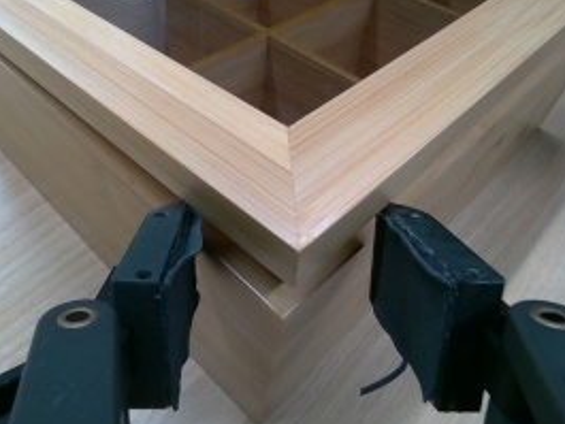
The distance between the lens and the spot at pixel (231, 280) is 3.5 inches.
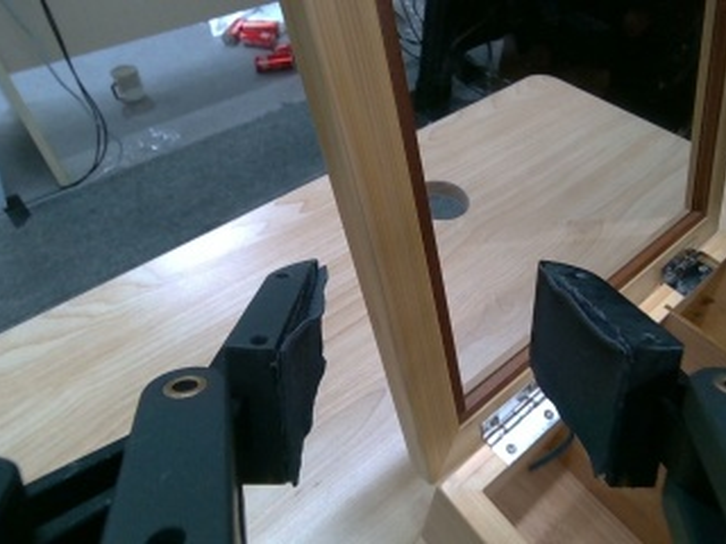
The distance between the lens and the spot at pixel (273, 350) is 2.8 inches.
